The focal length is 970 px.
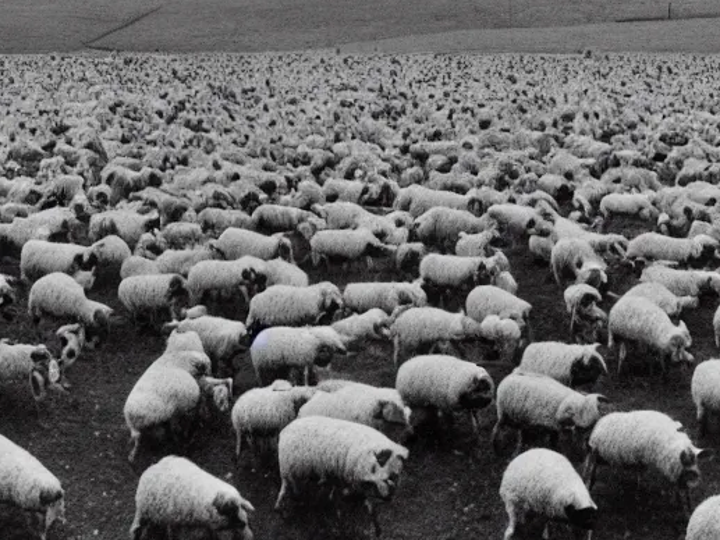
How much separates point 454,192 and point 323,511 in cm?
1168

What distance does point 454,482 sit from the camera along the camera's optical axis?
33.8 feet

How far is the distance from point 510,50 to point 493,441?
4902 centimetres

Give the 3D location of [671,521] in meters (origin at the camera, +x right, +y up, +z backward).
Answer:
(2.99, -2.41, -9.63)

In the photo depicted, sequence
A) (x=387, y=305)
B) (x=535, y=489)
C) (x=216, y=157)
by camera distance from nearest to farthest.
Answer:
1. (x=535, y=489)
2. (x=387, y=305)
3. (x=216, y=157)

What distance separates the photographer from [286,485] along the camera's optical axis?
32.0 ft

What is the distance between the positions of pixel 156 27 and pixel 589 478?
6777 centimetres

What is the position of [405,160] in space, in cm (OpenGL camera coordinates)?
(108, 262, -2318)

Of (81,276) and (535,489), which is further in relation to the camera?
(81,276)

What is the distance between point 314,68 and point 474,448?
129 feet

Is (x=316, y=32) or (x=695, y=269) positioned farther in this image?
(x=316, y=32)

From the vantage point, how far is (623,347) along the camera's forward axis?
12.6m

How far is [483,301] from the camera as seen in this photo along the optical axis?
13.4 metres

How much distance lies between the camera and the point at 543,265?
1638 cm

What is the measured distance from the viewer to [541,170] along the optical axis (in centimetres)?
2244

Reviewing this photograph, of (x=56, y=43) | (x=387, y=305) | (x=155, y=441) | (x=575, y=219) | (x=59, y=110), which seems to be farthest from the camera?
(x=56, y=43)

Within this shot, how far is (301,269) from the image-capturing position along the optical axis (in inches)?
636

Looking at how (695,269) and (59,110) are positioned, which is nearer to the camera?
(695,269)

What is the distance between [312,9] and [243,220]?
64.6m

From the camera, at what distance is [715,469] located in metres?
10.5

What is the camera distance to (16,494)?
885cm

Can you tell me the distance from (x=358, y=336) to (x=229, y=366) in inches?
67.6

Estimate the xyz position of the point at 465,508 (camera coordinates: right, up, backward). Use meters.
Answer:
(1.05, -2.40, -9.90)
